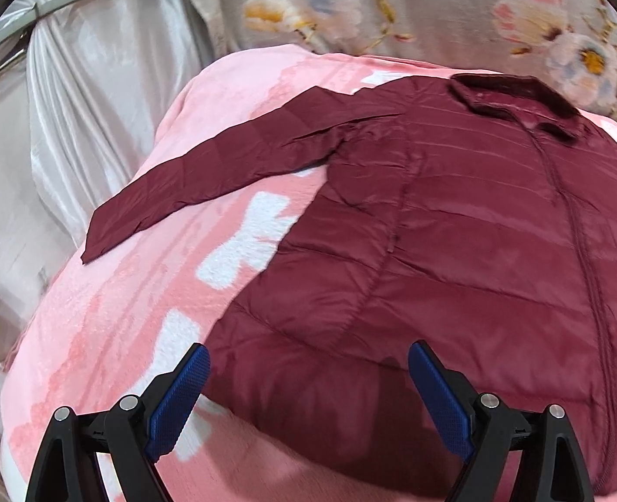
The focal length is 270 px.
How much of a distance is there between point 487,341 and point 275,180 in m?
0.24

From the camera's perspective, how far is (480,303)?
13.1 centimetres

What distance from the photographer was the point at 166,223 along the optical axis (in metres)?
0.28

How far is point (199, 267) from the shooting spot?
0.23 m

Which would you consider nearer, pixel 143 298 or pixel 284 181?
pixel 143 298

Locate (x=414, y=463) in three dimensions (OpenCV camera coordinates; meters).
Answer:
(0.047, 0.092, 0.084)

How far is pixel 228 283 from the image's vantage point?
20.7cm

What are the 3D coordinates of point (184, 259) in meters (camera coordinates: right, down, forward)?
(-0.117, 0.006, 0.237)

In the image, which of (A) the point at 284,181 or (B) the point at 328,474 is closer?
(B) the point at 328,474

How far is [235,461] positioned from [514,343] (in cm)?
17.3

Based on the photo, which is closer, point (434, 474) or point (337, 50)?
point (434, 474)

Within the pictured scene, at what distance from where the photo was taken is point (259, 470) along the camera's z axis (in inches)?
4.53

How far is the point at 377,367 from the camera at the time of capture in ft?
0.40

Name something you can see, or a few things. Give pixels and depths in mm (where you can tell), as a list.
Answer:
- floral curtain [438,20]
- pink blanket [134,312]: 211 mm
- maroon quilted jacket [461,242]: 165 mm

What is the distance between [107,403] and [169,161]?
356mm

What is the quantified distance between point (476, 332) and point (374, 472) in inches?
3.48

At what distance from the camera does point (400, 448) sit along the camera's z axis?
3.56 inches

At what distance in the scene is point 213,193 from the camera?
29.3 cm
